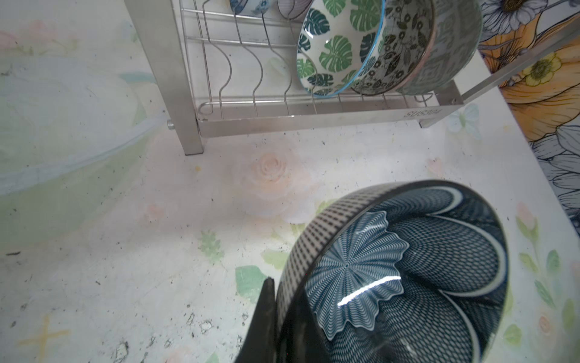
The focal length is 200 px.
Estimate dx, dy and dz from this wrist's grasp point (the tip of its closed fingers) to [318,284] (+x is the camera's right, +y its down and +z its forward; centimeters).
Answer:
(2.1, 0.6, 2.0)

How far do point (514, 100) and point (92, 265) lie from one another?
2.823 ft

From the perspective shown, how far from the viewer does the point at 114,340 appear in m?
0.178

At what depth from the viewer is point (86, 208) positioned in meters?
0.200

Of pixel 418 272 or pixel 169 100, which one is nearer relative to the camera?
pixel 418 272

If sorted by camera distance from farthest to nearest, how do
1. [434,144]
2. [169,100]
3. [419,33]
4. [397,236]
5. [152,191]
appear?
[434,144], [419,33], [152,191], [169,100], [397,236]

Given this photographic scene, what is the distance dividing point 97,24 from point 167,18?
255 mm

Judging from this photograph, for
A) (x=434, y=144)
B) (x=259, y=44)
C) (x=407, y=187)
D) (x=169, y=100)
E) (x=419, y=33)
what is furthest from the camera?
(x=434, y=144)

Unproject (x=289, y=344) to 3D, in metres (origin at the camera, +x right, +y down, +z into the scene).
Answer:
(0.002, 0.051, 0.066)

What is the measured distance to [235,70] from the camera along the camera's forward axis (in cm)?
29.0

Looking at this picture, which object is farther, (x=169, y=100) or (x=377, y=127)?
(x=377, y=127)

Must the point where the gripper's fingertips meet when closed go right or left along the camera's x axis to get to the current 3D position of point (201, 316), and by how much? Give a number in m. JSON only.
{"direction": "left", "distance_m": 0.078}

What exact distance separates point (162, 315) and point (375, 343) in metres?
0.185

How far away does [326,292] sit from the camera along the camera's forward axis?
0.118m

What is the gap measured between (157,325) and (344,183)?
9.99 inches

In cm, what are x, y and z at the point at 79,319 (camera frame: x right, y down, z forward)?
(-17.5, 11.7, 17.6)

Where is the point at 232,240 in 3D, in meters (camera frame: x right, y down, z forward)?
(-0.056, 0.068, 0.226)

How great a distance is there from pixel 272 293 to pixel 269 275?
158mm

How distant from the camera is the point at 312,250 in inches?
2.80

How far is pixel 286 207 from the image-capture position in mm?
253

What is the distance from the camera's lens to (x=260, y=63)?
30.3 cm

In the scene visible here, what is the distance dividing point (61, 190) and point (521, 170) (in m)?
0.716

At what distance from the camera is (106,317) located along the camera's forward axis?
18.1 centimetres

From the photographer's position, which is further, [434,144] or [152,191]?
[434,144]

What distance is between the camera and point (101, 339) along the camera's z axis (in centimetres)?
17.6

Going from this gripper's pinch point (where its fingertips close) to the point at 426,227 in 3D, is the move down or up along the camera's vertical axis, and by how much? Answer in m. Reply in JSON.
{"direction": "up", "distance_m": 0.022}

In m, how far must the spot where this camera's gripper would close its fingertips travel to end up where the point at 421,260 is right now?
0.091
